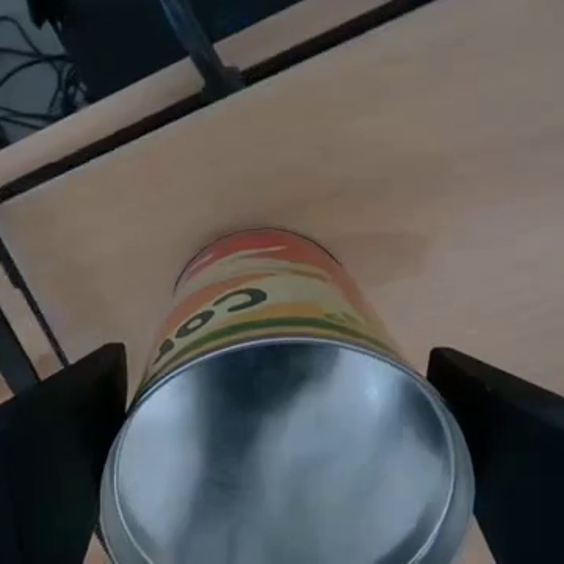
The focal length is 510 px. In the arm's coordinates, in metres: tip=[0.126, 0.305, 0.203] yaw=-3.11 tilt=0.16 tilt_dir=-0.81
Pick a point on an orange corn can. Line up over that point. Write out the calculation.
Orange corn can: at (278, 415)
Spot straight below the gripper: (289, 375)
Gap right in the image ≈ -0.001 m
Gap up in the image ≈ 0.000 m
Image right, in the arm's axes = (cos(yaw), sin(yaw)) = (cos(-3.11), sin(-3.11)) = (-1.000, -0.032)
Image up, in the arm's axes = (-sin(yaw), cos(yaw)) = (0.032, -1.000)
Move = gap right · image right + gap up · image up = -0.001 · (-1.000, -0.032) + 0.000 · (0.032, -1.000) = (0.001, 0.000) m
New position = tip + move = (0.126, 0.305) + (0.001, 0.000) = (0.127, 0.305) m
Length of the move = √(0.001² + 0.000²) = 0.001 m
Lined up already (within 0.02 m)? 0.001 < 0.02, so yes
